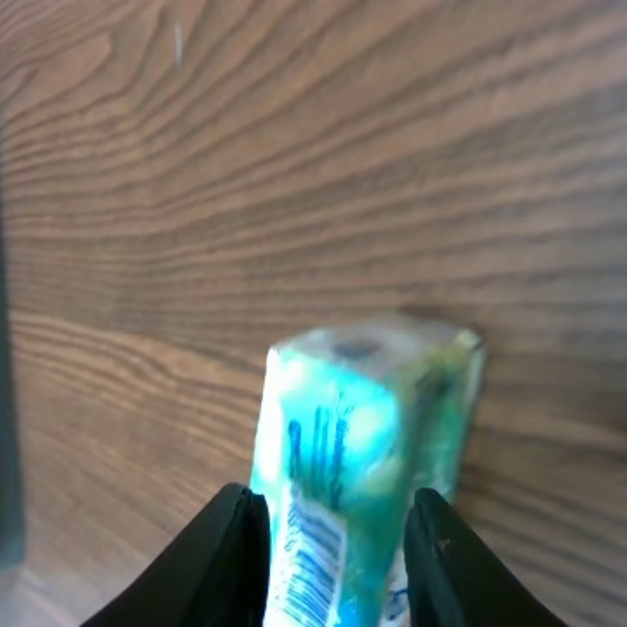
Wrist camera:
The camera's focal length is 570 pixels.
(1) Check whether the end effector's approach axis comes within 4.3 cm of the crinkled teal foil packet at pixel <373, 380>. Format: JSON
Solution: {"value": true}
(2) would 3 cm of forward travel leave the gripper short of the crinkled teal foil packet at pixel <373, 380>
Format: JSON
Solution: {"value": false}
